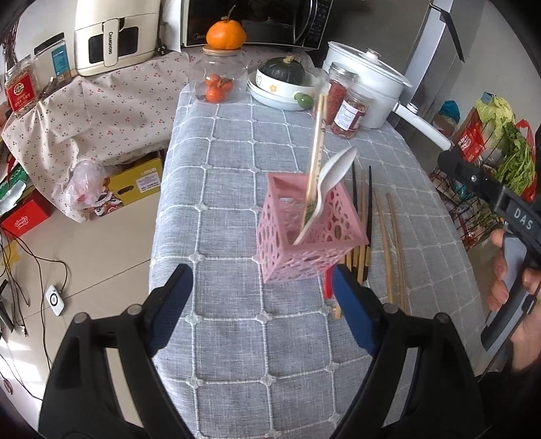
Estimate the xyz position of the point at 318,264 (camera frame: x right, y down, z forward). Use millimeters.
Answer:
(56, 50, 193)

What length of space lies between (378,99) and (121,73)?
61.5cm

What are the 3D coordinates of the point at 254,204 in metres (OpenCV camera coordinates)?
(-0.009, -0.011, 0.278)

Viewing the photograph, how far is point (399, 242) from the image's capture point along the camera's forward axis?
0.918 feet

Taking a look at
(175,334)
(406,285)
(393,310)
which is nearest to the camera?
(393,310)

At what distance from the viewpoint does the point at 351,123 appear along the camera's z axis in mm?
376

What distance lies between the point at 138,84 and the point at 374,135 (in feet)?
2.04

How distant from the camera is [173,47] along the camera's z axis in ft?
1.19

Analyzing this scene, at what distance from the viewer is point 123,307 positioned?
0.42m

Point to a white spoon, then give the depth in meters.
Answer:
(336, 168), 0.171 meters

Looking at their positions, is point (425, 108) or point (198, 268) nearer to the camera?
point (198, 268)

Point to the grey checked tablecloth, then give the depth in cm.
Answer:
(237, 338), 18.0 cm

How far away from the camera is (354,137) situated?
42.9 centimetres

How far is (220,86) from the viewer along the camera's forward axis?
1.368 ft

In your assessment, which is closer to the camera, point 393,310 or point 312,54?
point 393,310

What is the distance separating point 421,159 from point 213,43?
1512 millimetres

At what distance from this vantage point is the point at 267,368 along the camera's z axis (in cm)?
16.5

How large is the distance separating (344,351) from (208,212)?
0.24m

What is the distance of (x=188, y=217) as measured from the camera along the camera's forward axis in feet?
0.81
